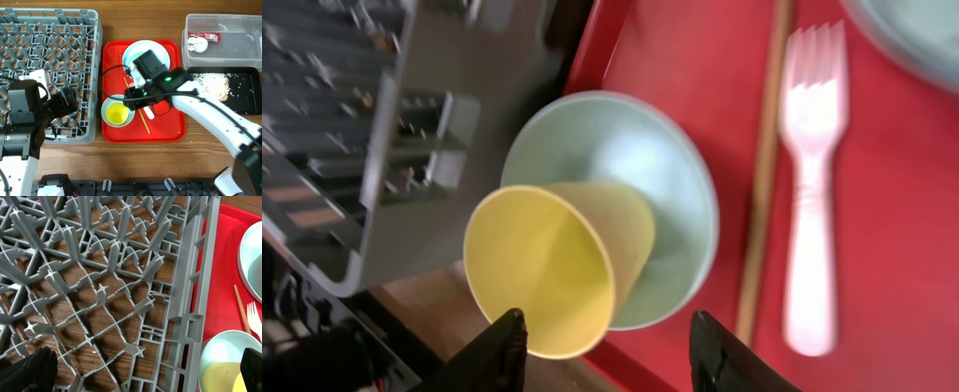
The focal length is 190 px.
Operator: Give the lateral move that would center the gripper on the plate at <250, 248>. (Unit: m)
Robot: Right by 0.194 m.
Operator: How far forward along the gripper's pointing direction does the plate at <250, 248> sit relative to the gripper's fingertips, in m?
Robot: 0.295 m.
